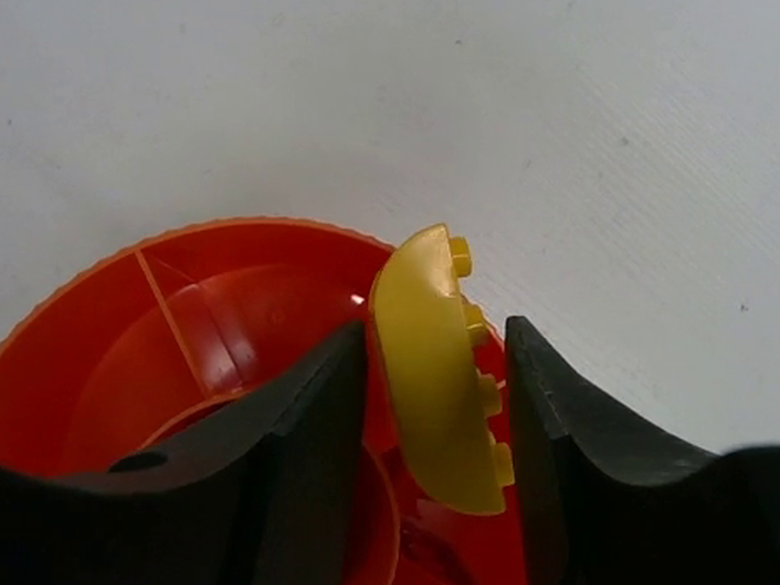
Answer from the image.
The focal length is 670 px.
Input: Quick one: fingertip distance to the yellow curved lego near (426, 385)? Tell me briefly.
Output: The yellow curved lego near (426, 385) lies roughly 0.014m from the fingertips.
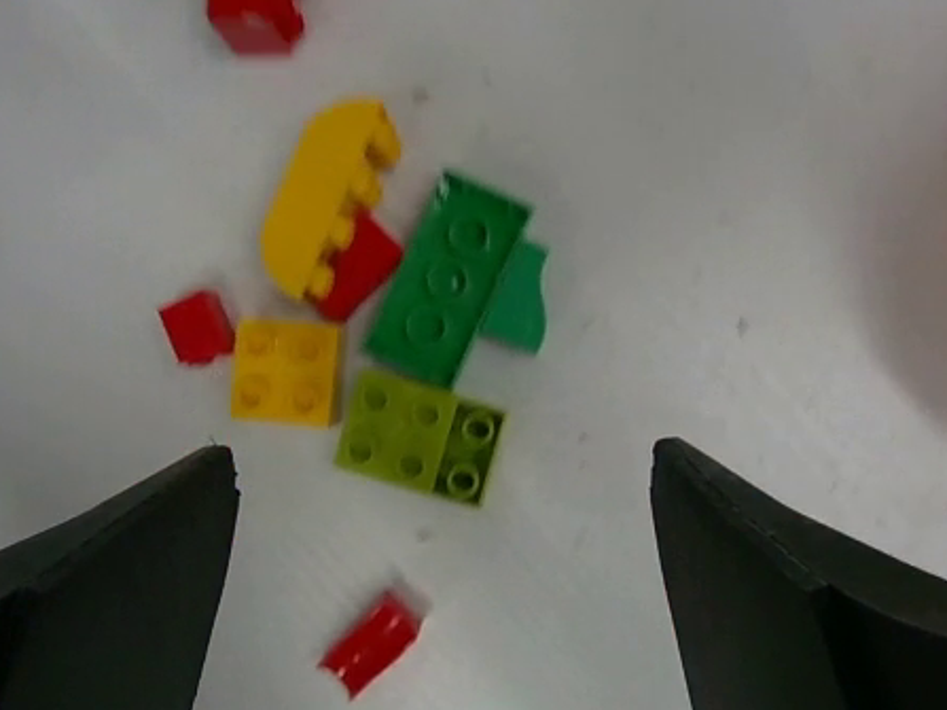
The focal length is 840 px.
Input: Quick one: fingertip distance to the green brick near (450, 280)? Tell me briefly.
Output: The green brick near (450, 280) lies roughly 0.121m from the fingertips.
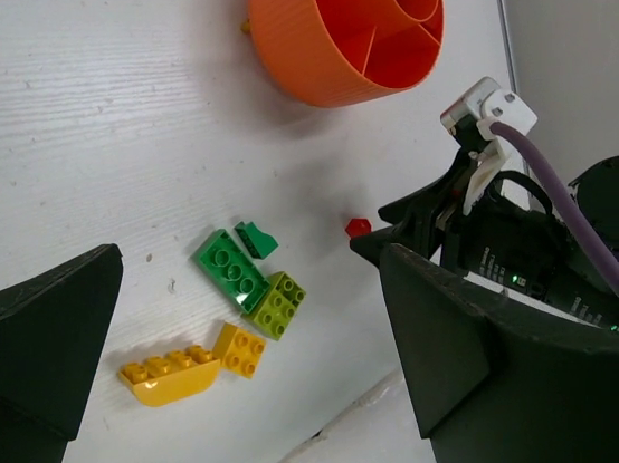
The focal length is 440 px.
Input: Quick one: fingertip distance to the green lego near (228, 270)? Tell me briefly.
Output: The green lego near (228, 270) lies roughly 0.187m from the fingertips.
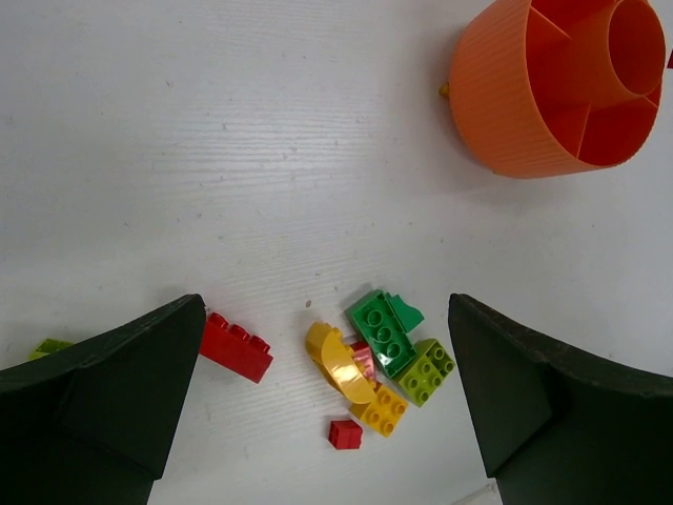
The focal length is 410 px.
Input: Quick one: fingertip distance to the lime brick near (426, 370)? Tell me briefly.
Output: The lime brick near (426, 370) lies roughly 0.204m from the fingertips.
